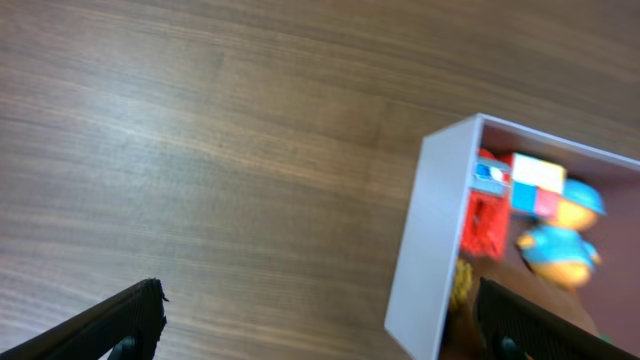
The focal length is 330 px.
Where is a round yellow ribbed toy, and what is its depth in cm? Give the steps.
Position in the image: (463, 280)
Opposite edges: (456, 310), (466, 261)
Size in pixels = √((466 − 456)² + (310 − 261)²) = 50 px
Real size ≈ 4.5 cm
Distance from the camera = focal length × real size / size in pixels = 330 × 4.5 / 50 = 29.7 cm
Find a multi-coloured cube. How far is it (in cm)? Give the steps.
Position in the image: (538, 175)
Opposite edges: (523, 212), (536, 158)
Size in pixels = √((536 − 523)² + (212 − 158)²) = 56 px
Real size ≈ 5.0 cm
Distance from the camera = focal length × real size / size in pixels = 330 × 5.0 / 56 = 29.5 cm
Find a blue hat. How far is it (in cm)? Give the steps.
Position in the image: (581, 194)
Opposite edges: (564, 186), (603, 203)
Size in pixels = √((603 − 564)² + (203 − 186)²) = 43 px
Real size ≈ 3.8 cm
Distance from the camera = focal length × real size / size in pixels = 330 × 3.8 / 43 = 29.2 cm
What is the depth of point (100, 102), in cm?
28.4
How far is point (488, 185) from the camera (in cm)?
25.5
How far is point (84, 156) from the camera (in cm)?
27.8
